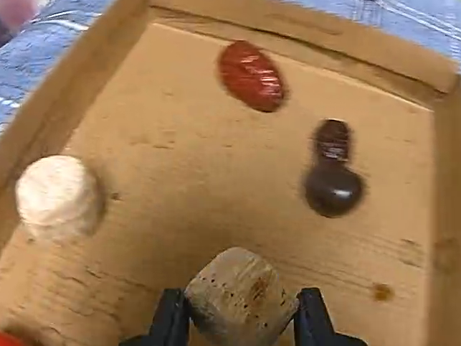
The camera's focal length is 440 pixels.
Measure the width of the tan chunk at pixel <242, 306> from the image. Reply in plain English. Best guess: 2.6 cm.
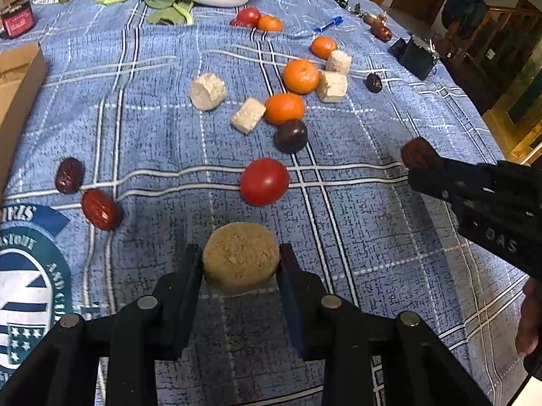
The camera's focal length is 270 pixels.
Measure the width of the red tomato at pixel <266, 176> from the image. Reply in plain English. Best guess: 3.3 cm.
